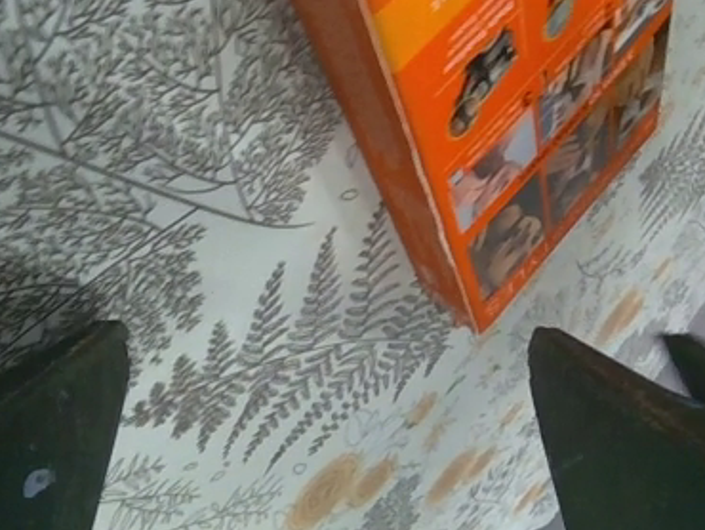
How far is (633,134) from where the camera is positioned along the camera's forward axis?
246mm

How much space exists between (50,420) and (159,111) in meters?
0.056

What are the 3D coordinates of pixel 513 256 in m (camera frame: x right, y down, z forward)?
(0.048, -0.003, 0.226)

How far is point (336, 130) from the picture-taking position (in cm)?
17.2

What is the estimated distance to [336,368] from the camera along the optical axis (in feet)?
0.793

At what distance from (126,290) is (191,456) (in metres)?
0.072

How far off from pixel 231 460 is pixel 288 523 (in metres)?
0.074

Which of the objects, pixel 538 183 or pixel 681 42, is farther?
pixel 681 42

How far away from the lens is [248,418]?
8.56 inches

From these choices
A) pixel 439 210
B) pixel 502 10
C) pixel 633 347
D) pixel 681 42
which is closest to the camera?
pixel 502 10

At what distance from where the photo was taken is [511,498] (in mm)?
598

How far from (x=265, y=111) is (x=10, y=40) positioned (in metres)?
0.056

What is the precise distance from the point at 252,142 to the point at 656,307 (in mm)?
521

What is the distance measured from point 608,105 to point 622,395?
13.2cm

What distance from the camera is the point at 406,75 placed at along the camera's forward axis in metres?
0.137

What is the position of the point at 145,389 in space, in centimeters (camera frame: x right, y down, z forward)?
(-4.8, 2.9, 17.4)

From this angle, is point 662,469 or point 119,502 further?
point 119,502

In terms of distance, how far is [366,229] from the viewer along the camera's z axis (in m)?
0.207

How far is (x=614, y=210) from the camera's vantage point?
0.369 meters

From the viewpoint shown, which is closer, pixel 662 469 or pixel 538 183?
pixel 662 469

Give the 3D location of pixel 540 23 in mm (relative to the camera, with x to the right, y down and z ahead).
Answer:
(40, -52, 160)

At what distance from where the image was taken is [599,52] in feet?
0.625

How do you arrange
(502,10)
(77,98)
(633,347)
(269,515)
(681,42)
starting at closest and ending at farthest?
(77,98), (502,10), (269,515), (681,42), (633,347)
